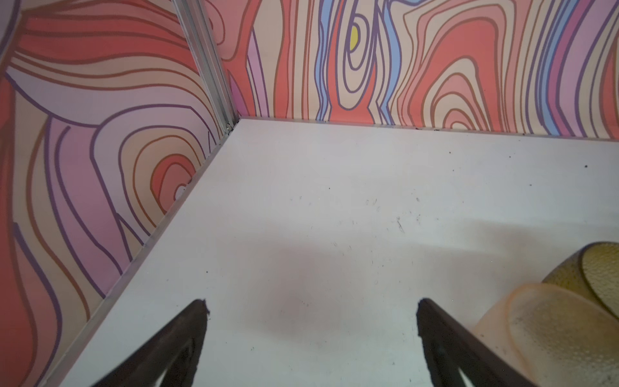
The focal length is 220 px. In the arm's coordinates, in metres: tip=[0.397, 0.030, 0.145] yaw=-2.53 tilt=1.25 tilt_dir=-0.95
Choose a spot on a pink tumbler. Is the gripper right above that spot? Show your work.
Pink tumbler: pixel (552, 342)
Spot straight below the gripper: (314, 369)
Gap right in the image: about 0.181 m
Gap up in the image: about 0.007 m
Image right, in the arm's axes = (cos(yaw), sin(yaw)) = (cos(-2.53), sin(-2.53)) = (-0.819, -0.574)
Image up, in the arm's axes = (-sin(yaw), cos(yaw)) = (0.574, -0.819)
Move = gap right * image right + gap up * image up = 0.181 * (-0.819, -0.574) + 0.007 * (0.574, -0.819) = (-0.144, -0.110) m
Goal = tip + move = (0.397, 0.030) + (-0.144, -0.110) = (0.253, -0.080) m
Distance to move = sqrt((-0.144)^2 + (-0.110)^2) = 0.181 m
Lined up (within 0.02 m)? 0.181 >= 0.02, so no
